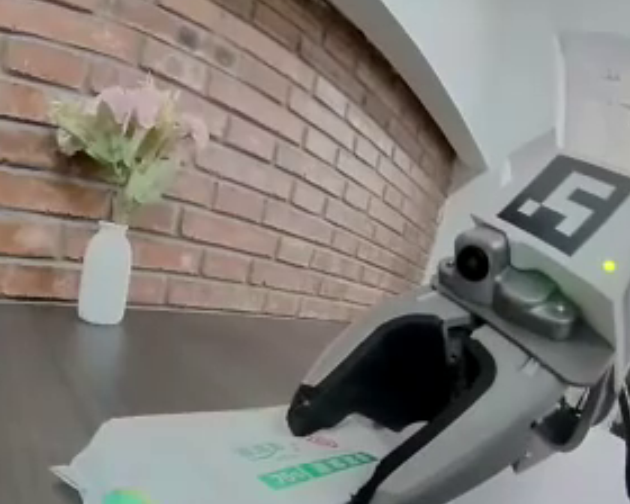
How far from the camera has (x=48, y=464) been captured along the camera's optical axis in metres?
0.111

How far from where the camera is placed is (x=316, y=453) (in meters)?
0.144

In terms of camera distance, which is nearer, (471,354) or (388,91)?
(471,354)

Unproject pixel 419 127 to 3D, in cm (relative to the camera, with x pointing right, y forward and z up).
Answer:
(33.7, 115.3, 39.5)

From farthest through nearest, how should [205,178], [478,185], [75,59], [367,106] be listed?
[478,185] > [367,106] > [205,178] > [75,59]

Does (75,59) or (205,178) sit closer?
(75,59)

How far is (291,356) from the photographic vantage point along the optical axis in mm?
481

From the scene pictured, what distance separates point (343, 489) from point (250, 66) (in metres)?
0.668

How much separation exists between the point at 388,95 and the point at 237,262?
0.655m

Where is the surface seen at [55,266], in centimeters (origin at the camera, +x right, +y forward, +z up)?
(-34.9, 38.1, 0.0)

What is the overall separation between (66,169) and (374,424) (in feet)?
1.535

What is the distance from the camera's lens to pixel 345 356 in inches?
7.10

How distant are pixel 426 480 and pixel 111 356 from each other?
29.0 cm

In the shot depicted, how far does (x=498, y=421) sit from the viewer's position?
0.125m

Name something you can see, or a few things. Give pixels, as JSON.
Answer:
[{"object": "green light", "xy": [610, 266]}]

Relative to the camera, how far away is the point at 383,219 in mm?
1065

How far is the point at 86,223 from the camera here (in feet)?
1.361

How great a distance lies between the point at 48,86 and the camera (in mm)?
357
